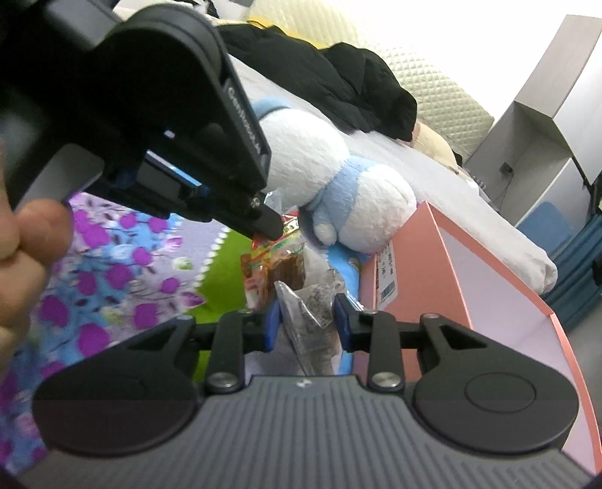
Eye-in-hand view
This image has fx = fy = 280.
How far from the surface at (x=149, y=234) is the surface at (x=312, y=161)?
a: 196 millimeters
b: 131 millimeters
a
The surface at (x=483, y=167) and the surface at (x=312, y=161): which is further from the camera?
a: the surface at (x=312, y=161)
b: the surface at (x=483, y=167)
b
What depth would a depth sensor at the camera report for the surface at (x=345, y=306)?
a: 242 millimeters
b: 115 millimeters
b
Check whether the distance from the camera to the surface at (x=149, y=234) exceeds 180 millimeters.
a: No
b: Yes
b
